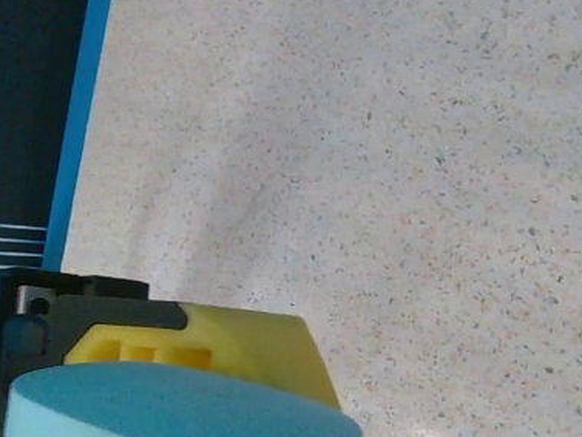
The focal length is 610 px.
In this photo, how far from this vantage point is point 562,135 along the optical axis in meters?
0.34

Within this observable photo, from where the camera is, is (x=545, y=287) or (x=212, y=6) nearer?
(x=545, y=287)

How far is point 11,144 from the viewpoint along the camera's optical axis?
2.362ft

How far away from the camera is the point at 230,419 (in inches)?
3.31

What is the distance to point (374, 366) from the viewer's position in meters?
0.40

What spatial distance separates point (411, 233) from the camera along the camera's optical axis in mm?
391

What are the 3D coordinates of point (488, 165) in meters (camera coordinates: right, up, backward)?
(0.112, 0.029, -0.361)

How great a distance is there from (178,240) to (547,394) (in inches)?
13.53

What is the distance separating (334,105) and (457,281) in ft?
0.51

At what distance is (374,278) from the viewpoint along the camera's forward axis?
406mm

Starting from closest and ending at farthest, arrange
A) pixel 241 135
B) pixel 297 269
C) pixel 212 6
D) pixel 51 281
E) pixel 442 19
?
pixel 51 281 < pixel 442 19 < pixel 297 269 < pixel 241 135 < pixel 212 6

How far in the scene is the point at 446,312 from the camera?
0.37 metres

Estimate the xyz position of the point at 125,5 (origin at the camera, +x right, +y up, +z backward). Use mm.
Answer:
(-177, 227, -658)

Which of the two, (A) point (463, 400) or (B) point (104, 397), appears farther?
(A) point (463, 400)

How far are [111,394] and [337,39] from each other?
396mm

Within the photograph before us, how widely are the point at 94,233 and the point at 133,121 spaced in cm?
13.6

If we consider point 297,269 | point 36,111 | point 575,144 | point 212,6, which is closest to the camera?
point 575,144

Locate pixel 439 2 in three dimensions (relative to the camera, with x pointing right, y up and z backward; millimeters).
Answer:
(90, 131, -395)

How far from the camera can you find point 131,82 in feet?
2.09

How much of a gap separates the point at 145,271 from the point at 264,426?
20.73 inches

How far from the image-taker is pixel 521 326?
33.7cm

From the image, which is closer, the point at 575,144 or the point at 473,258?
the point at 575,144

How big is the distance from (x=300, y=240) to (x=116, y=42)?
1.167 feet
